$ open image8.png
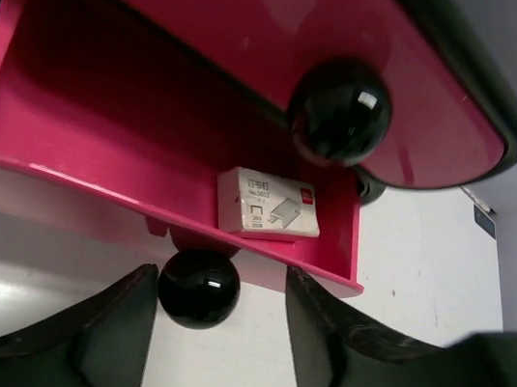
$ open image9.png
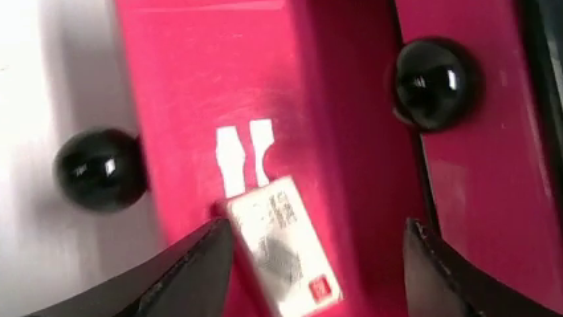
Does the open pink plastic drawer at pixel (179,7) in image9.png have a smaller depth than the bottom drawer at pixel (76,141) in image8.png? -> no
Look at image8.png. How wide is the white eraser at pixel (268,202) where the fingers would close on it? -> 3.1cm
